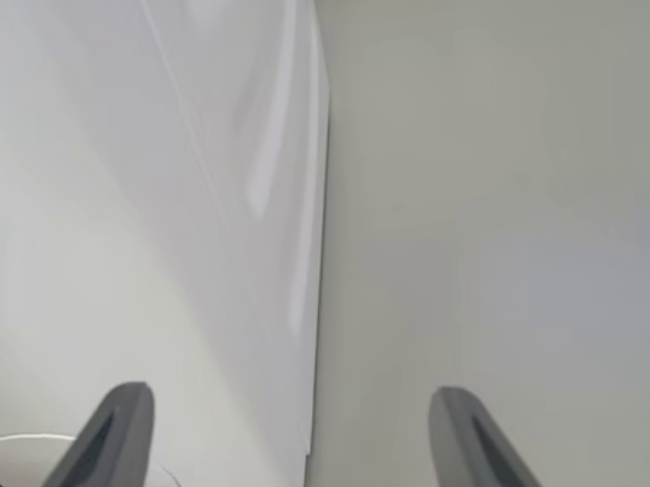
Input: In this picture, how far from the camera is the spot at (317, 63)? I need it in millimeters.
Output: 539 mm
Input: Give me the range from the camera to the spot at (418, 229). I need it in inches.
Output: 19.5 in
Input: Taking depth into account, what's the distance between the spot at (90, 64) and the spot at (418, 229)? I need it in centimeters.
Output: 35.8 cm
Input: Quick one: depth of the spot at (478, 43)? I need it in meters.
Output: 0.619 m
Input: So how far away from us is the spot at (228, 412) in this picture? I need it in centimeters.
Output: 27.0 cm
